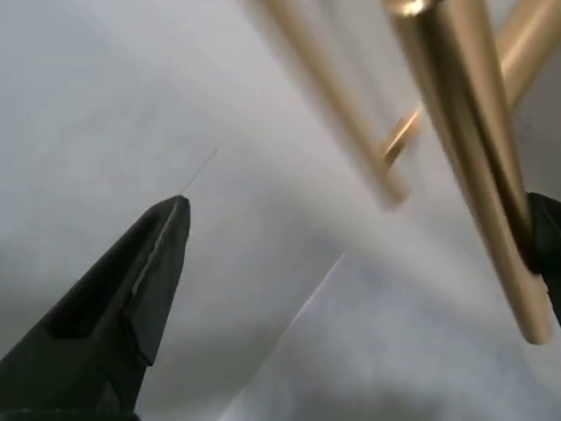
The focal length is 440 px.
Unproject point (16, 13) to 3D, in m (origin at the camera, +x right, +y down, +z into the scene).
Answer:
(-0.226, -0.170, 0.404)

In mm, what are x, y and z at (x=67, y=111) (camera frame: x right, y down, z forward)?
(-213, -100, 465)

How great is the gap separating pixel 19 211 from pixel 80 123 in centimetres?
11.8

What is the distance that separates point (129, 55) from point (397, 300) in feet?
1.90

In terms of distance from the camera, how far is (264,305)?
79.9 cm

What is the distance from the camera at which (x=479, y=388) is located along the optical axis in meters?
0.64

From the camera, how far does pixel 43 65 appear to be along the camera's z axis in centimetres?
43.4

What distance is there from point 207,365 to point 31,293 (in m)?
0.34

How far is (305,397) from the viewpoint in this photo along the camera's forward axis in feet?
2.62

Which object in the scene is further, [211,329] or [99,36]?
[211,329]

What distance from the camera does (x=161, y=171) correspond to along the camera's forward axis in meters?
0.56

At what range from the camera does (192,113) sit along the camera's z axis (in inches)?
20.90

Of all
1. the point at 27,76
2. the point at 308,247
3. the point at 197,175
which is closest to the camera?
the point at 27,76

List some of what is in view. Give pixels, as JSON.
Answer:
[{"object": "brass handle", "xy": [465, 155]}]

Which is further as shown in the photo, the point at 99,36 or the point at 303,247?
the point at 303,247

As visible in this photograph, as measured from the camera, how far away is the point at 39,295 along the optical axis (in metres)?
0.56

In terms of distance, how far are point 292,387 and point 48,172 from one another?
1.865 ft

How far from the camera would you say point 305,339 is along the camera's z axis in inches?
33.56
